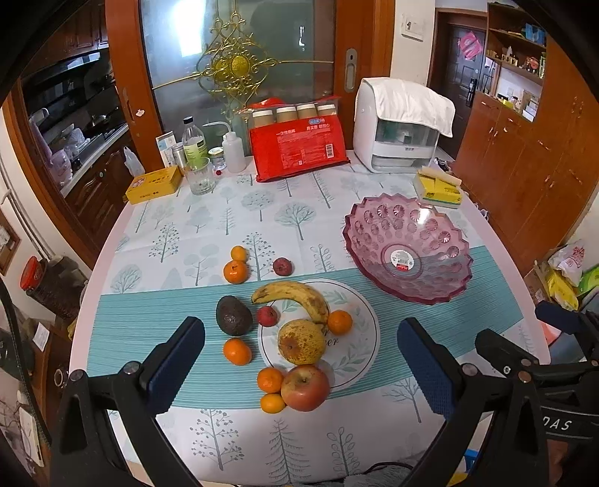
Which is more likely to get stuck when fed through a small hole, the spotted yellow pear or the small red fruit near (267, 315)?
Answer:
the spotted yellow pear
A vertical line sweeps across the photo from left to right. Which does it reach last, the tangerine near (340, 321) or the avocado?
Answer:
the tangerine
